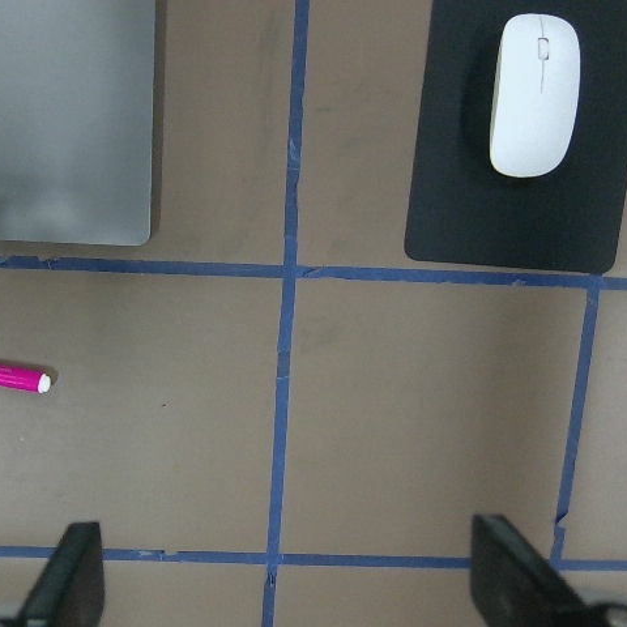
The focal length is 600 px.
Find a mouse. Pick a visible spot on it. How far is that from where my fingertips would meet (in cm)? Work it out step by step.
Where the fingertips would meet: pixel (283, 536), depth: about 16.0 cm
Mouse: pixel (538, 62), depth: about 41.7 cm
Ahead = object depth - fingertip depth = 41.7 - 16.0 = 25.7 cm
Right of the fingertips: about 19.4 cm
Down from the fingertips: about -23.2 cm
Straight-line distance = sqrt(ahead^2 + right^2 + down^2) = sqrt(25.7^2 + 19.4^2 + (-23.2)^2) = 39.7 cm
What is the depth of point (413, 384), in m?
0.480
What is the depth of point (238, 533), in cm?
49.8
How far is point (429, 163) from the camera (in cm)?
45.1
